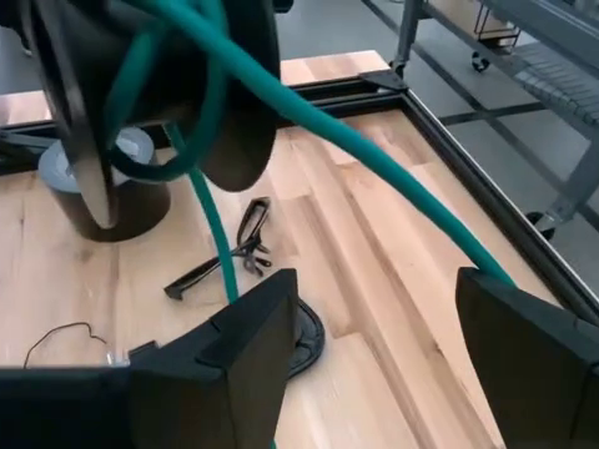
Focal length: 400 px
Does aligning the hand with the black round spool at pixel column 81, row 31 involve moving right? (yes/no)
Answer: no
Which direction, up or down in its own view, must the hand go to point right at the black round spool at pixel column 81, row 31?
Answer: up
